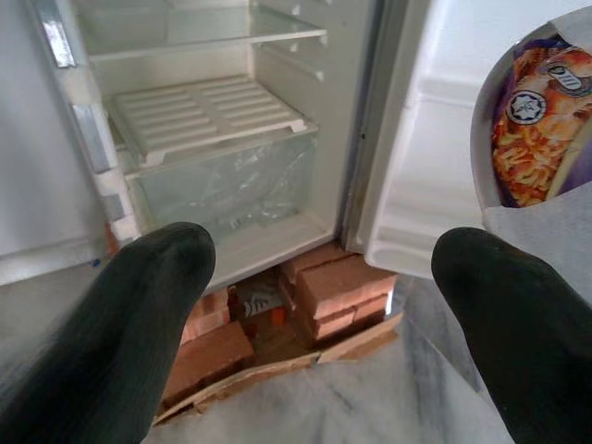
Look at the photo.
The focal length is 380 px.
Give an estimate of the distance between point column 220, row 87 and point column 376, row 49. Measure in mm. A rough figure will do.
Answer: 363
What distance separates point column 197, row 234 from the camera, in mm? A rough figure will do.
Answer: 94
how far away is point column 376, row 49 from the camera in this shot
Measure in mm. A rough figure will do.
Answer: 573
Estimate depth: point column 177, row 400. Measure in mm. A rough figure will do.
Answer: 743
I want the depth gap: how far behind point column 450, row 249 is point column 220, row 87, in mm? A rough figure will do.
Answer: 701
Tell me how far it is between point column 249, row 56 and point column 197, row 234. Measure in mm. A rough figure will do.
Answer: 823
